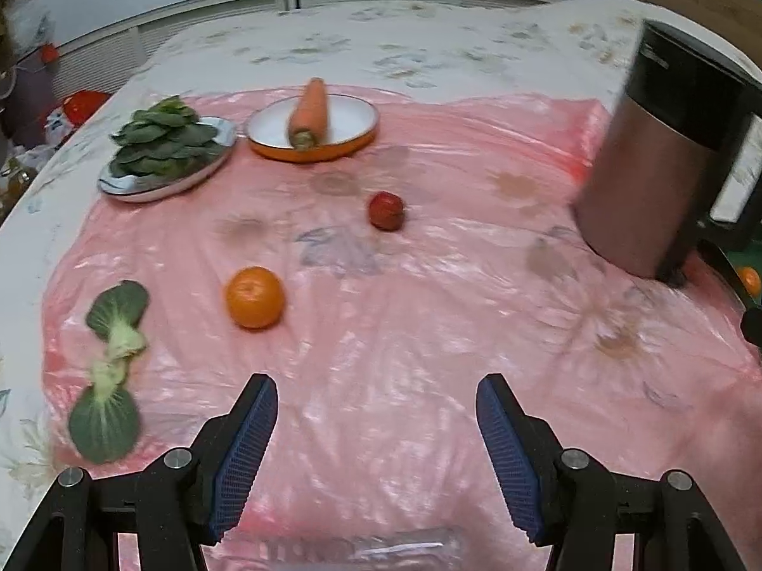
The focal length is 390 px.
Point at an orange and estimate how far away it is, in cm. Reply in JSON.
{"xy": [253, 295], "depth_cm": 26.6}
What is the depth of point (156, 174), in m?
0.405
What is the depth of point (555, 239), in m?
0.347
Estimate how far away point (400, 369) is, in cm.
25.5
